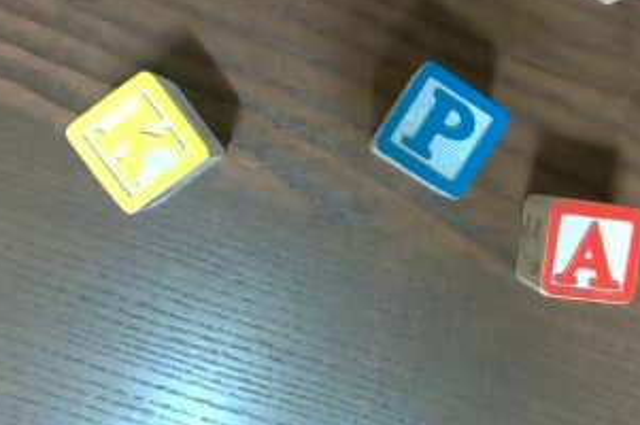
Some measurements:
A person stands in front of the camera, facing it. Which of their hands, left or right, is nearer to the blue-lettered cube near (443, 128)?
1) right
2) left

2

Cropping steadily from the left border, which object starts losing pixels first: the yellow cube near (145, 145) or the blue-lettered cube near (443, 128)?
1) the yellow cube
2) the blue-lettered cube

1

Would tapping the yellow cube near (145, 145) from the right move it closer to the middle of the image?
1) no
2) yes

1

